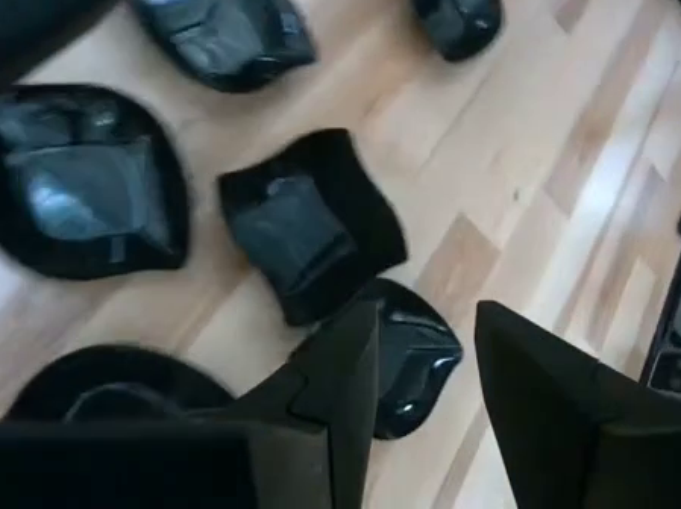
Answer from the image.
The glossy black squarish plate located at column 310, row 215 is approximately 8.4 cm in width.
